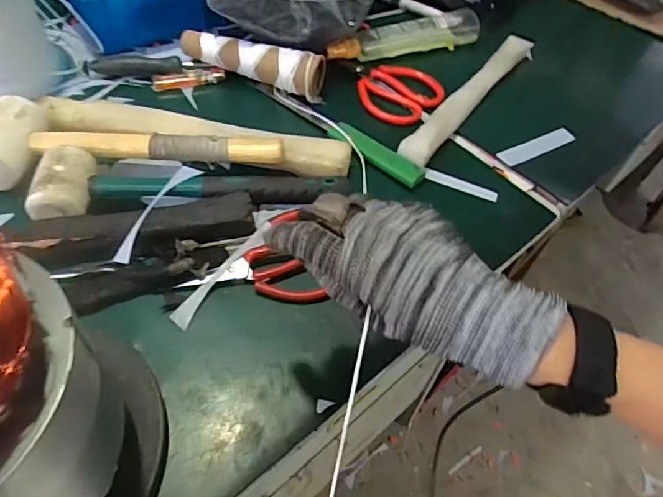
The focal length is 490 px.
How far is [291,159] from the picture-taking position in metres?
0.495

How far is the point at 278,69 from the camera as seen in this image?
0.566 meters

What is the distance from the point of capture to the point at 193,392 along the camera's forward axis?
0.376 metres

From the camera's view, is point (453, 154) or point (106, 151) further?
point (453, 154)

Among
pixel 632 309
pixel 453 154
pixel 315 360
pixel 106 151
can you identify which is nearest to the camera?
pixel 315 360

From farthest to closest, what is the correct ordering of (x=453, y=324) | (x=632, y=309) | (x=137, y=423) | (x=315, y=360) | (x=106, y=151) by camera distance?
(x=632, y=309), (x=106, y=151), (x=315, y=360), (x=137, y=423), (x=453, y=324)

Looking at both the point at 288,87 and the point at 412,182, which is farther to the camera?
the point at 288,87

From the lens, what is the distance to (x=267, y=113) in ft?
1.913

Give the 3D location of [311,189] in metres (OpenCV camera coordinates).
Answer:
(-0.020, -0.057, 0.478)

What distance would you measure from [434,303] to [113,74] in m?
0.519

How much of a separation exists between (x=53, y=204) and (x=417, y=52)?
487 mm

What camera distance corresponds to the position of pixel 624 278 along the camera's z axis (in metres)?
1.368

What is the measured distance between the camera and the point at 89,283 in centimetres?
41.5

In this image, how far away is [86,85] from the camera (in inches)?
22.91

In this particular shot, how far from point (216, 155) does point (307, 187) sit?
0.093 meters

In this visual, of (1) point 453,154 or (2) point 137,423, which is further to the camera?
(1) point 453,154

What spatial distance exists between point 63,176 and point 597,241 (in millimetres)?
1393

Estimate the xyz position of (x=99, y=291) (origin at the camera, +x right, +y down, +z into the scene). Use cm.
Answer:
(-18.9, 3.5, 40.4)

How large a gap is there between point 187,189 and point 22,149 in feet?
0.520

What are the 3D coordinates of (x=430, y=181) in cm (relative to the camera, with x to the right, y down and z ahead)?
(10.3, -7.0, 51.8)

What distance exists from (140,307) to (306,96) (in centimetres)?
30.4

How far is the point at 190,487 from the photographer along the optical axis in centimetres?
34.1

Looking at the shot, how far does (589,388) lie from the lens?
0.251 metres
